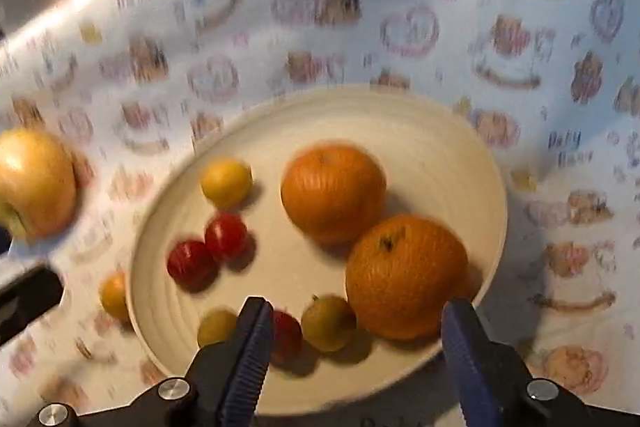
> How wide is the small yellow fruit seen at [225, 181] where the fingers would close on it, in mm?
30
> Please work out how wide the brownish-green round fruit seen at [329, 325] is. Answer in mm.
22
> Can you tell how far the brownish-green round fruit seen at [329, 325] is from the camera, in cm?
16.2
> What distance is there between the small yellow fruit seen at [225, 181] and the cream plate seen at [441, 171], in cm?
12.0
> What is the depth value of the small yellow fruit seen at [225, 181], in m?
0.235
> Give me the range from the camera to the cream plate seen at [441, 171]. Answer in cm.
22.0
